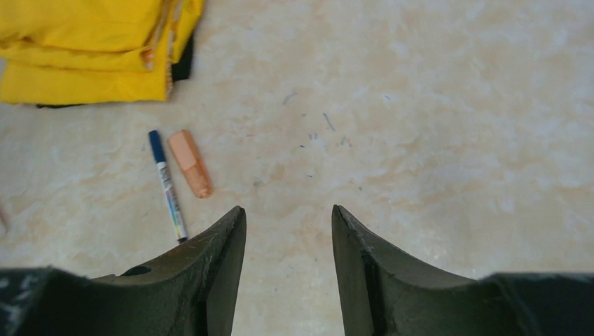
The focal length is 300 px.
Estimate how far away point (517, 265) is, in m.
0.266
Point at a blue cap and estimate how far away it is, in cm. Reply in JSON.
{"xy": [153, 134], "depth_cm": 35.7}
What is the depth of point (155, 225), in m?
0.345
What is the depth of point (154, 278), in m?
0.064
